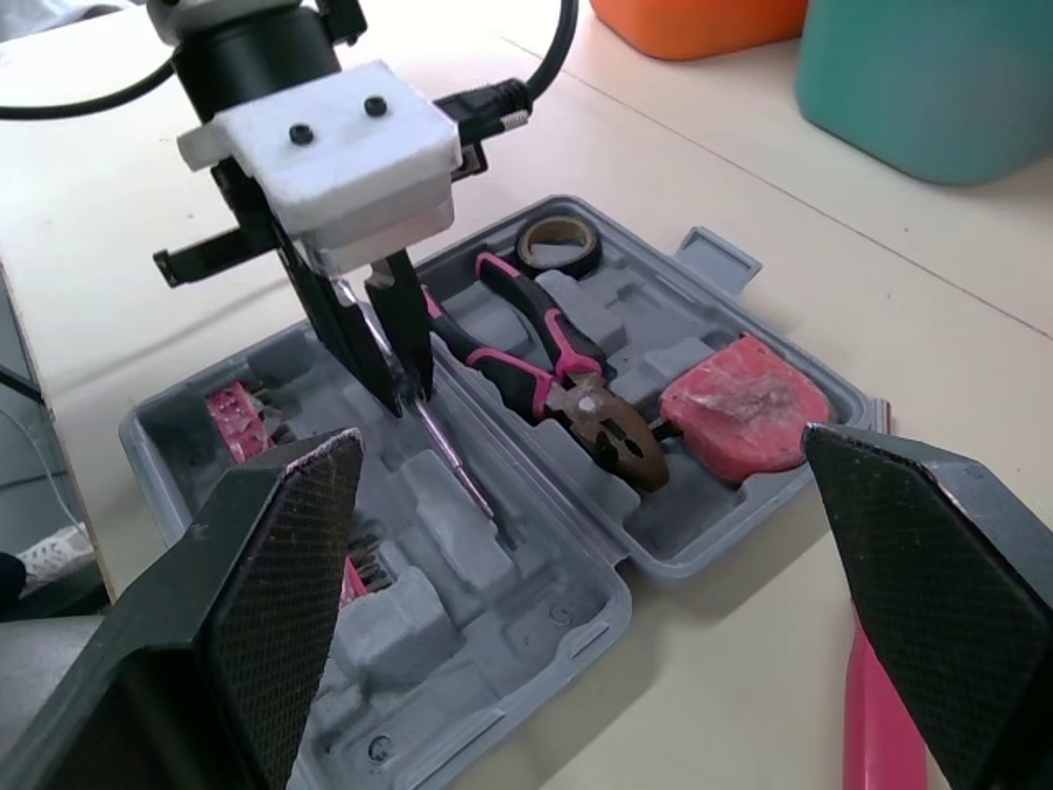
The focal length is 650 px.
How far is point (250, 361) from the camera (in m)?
0.287
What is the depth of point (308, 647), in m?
0.076
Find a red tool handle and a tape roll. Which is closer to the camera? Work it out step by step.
Red tool handle: at (571, 353), depth ≈ 27.5 cm
Tape roll: at (565, 246), depth ≈ 33.7 cm
Compare the depths: 27.5 < 33.7
Answer: red tool handle
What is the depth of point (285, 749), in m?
0.069
